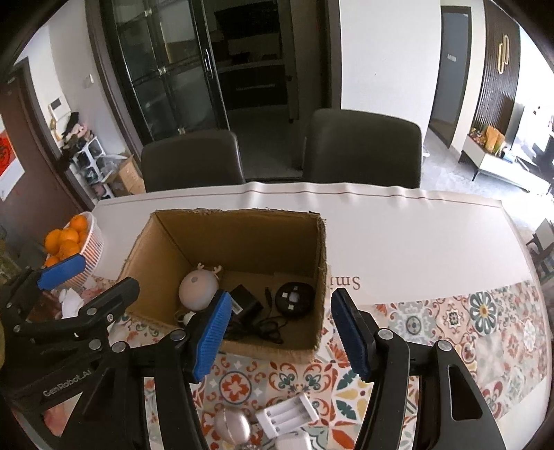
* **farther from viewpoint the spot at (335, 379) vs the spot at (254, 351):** the spot at (335, 379)
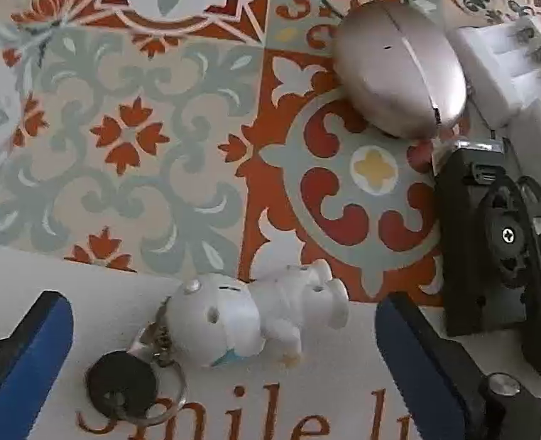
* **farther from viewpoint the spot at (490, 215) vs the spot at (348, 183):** the spot at (348, 183)
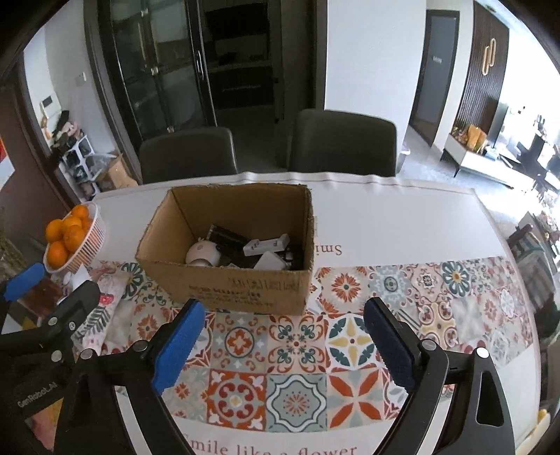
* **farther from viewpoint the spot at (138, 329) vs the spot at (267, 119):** the spot at (267, 119)
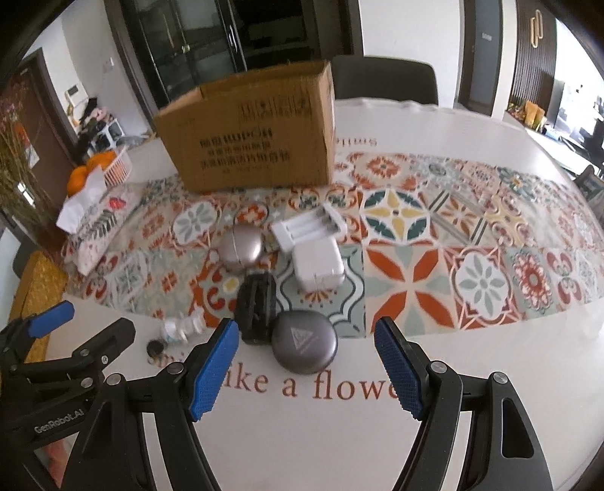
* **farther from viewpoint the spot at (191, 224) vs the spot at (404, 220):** the spot at (191, 224)
